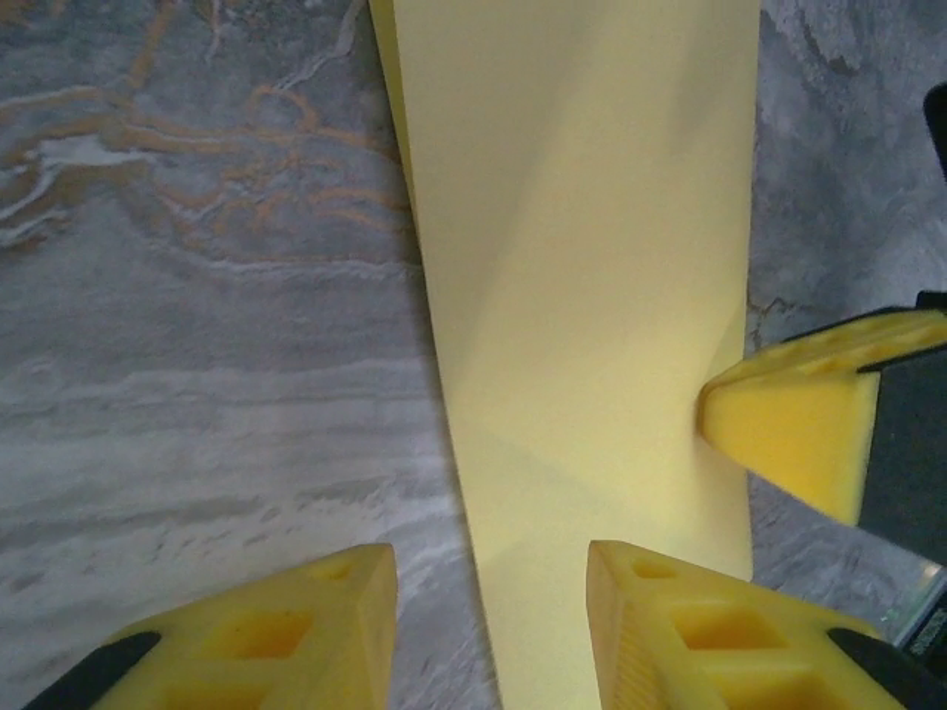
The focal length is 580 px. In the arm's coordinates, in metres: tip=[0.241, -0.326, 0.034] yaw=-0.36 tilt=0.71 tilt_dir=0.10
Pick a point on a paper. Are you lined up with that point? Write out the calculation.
Paper: at (577, 280)
Going straight down, the gripper lands at: (426, 532)
Error right in the image ~ 0.035 m
Error up in the image ~ 0.046 m
Image right, in the arm's axes = (cos(yaw), sin(yaw)) = (cos(-0.36), sin(-0.36)) = (0.936, -0.352)
Image up, in the arm's axes = (-sin(yaw), cos(yaw)) = (0.352, 0.936)
Move = error right * image right + error up * image up = 0.035 * (0.936, -0.352) + 0.046 * (0.352, 0.936) = (0.049, 0.031) m
Goal = tip + move = (0.241, -0.326) + (0.049, 0.031) = (0.290, -0.295) m
Length of the move = sqrt(0.049**2 + 0.031**2) = 0.058 m
Lined up (within 0.02 m)? 0.058 >= 0.02, so no
